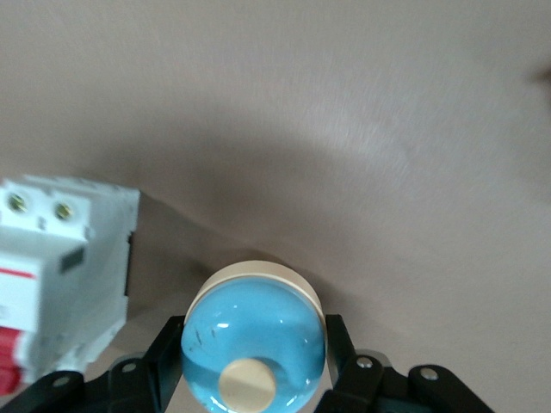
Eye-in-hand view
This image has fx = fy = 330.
**Question:** How far away from the viewer does the spot at pixel (337, 193) sit? No need to be exact.
**Answer:** 157mm

**Question:** Checking: how far is the spot at pixel (458, 87) from my camera right now? No need to be exact.
**Answer:** 146mm

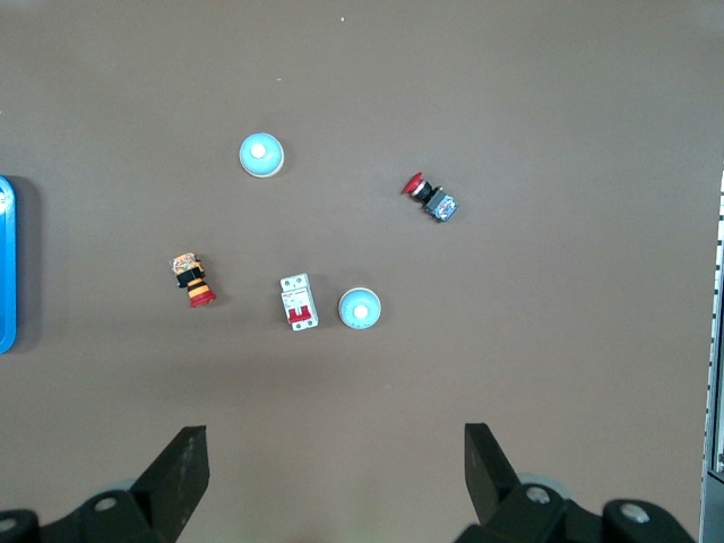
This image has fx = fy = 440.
**Question:** How far away from the viewer does the spot at pixel (372, 343) sit? No need to be exact.
**Answer:** 684mm

**Question:** Checking: how far is the spot at pixel (473, 33) from my camera right now? No need to be exact.
**Answer:** 650mm

